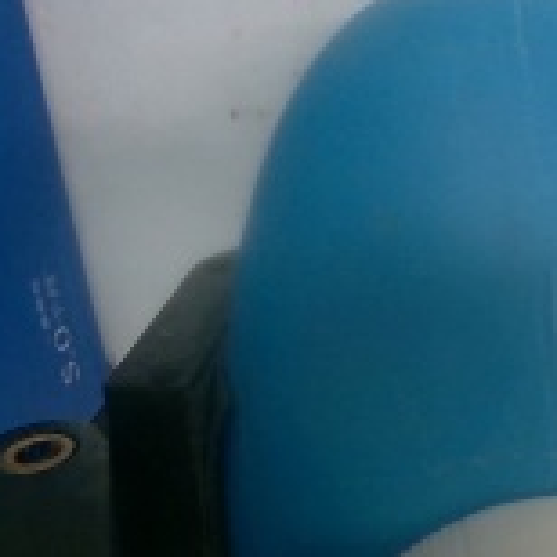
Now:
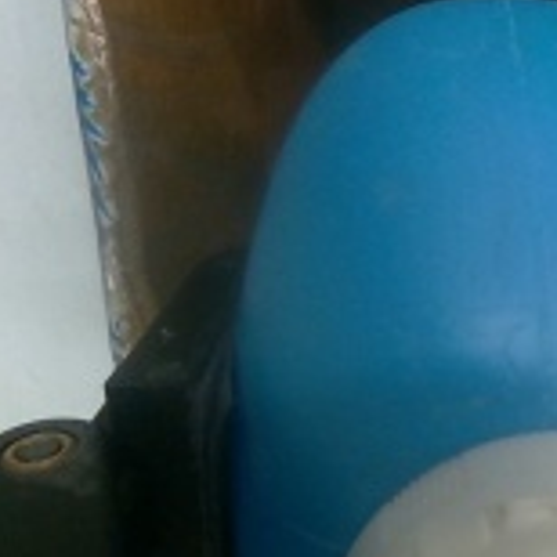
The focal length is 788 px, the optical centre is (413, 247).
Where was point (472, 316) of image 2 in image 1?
moved
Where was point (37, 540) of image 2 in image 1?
on the gripper
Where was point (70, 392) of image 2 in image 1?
out of view
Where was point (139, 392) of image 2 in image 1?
on the gripper
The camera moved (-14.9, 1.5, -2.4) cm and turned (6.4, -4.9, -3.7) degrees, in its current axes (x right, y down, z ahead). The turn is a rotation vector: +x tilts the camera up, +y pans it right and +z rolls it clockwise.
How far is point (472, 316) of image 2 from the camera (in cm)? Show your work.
Same point in image 1: it moved, so can't triangulate
Depth by eye: about 6.9 cm
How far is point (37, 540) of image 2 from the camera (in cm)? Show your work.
Same point in image 1: it moves with the camera, so can't triangulate
Depth by eye: about 5.8 cm
